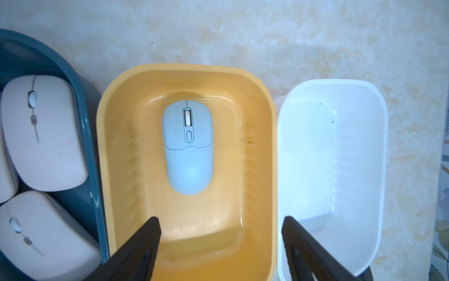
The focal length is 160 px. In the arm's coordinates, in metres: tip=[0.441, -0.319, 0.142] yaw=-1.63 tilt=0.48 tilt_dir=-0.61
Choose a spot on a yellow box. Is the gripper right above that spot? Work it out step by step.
Yellow box: pixel (185, 66)
Where the gripper would land: (202, 177)
Error right in the image ≈ -0.018 m
Error up in the image ≈ 0.106 m
Image right, in the arm's axes = (cos(yaw), sin(yaw)) = (cos(-1.63), sin(-1.63)) = (-0.059, -0.998)
Image up, in the arm's axes = (-sin(yaw), cos(yaw)) = (0.998, -0.059)
Move = error right · image right + error up · image up = -0.018 · (-0.059, -0.998) + 0.106 · (0.998, -0.059) = (0.107, 0.012) m
Goal = tip + move = (0.441, -0.319) + (0.107, 0.012) = (0.548, -0.307) m
Length of the move = √(0.107² + 0.012²) = 0.108 m
Lined up (within 0.02 m)? 0.108 ≥ 0.02, so no
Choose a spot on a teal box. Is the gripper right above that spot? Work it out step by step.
Teal box: pixel (83, 97)
Where the gripper would land: (202, 177)
Error right in the image ≈ -0.096 m
Error up in the image ≈ 0.078 m
Image right, in the arm's axes = (cos(yaw), sin(yaw)) = (cos(-1.63), sin(-1.63)) = (-0.059, -0.998)
Image up, in the arm's axes = (-sin(yaw), cos(yaw)) = (0.998, -0.059)
Move = error right · image right + error up · image up = -0.096 · (-0.059, -0.998) + 0.078 · (0.998, -0.059) = (0.084, 0.091) m
Goal = tip + move = (0.441, -0.319) + (0.084, 0.091) = (0.525, -0.228) m
Length of the move = √(0.084² + 0.091²) = 0.124 m
Lined up (within 0.02 m)? 0.124 ≥ 0.02, so no
